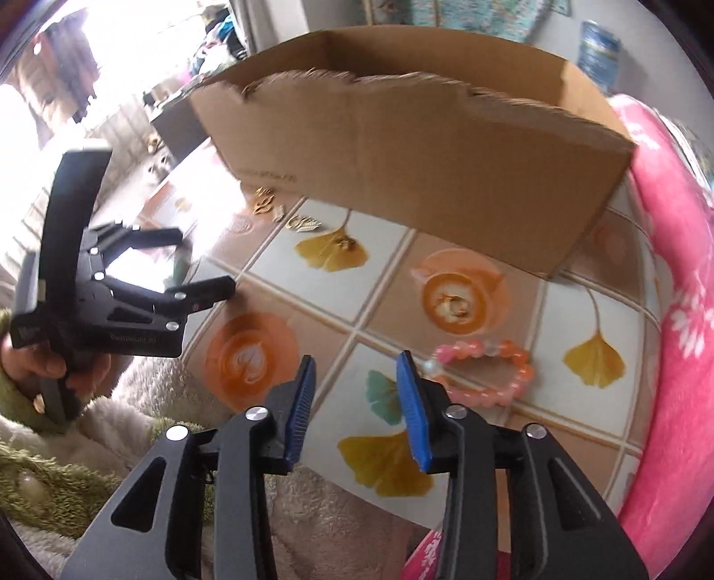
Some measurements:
Given the point at 362,92 and the point at 195,361, return the one farther from the camera.
the point at 195,361
Where along the depth axis is the point at 269,383, counting from the camera?
approximately 15.9 centimeters
Pick the nearer of the point at 324,192 and the point at 558,383.
the point at 558,383
I want to know how far the point at 558,383 is from the point at 324,192.
approximately 21.7 centimeters
Where along the depth axis is the point at 234,137, counting from the camera?
approximately 18.7 centimeters
The point at 425,333 is how far from the camera?
approximately 16.2 centimeters
